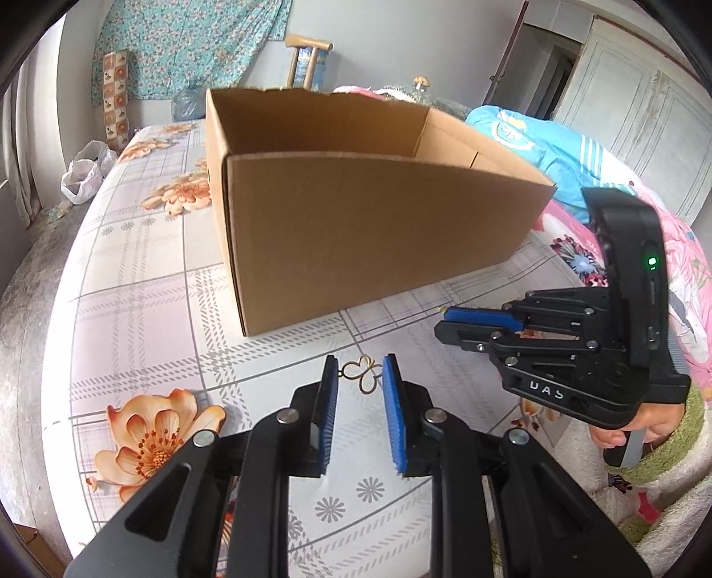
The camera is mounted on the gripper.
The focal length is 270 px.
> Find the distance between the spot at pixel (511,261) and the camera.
Depth: 293 millimetres.
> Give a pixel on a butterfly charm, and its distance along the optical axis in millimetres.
(362,373), 164 millimetres
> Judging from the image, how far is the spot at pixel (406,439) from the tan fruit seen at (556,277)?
I don't see the tan fruit anywhere in the frame.
